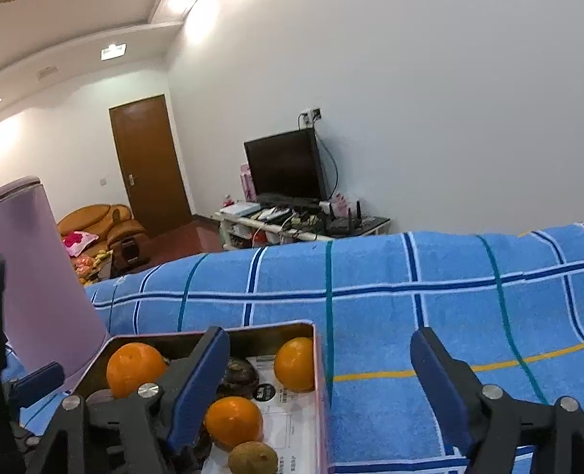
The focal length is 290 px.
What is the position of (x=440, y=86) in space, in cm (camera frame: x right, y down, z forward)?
(61.8, -66.0, 102.2)

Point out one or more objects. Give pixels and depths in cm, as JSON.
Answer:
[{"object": "brownish fruit", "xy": [252, 462], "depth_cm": 12.9}]

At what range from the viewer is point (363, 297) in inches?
9.82

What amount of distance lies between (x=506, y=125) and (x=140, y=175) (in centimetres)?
429.8

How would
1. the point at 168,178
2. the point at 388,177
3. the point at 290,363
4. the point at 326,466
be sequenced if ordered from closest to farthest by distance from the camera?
the point at 326,466 → the point at 290,363 → the point at 388,177 → the point at 168,178

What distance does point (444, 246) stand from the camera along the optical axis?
24.9 cm

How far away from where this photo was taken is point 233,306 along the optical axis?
281 mm

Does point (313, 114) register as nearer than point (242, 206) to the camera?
Yes

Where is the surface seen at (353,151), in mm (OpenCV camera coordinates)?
(337, -479, 1561)

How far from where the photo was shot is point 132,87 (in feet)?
11.53

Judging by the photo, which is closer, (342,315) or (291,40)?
(342,315)

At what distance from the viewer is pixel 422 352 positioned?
0.322ft

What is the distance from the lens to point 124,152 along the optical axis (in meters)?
3.64

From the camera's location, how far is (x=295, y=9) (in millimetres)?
1465

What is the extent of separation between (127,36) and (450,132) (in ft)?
12.53

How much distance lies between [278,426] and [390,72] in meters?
1.46

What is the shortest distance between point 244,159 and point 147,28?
7.663 feet

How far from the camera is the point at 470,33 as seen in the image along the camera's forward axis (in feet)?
2.63
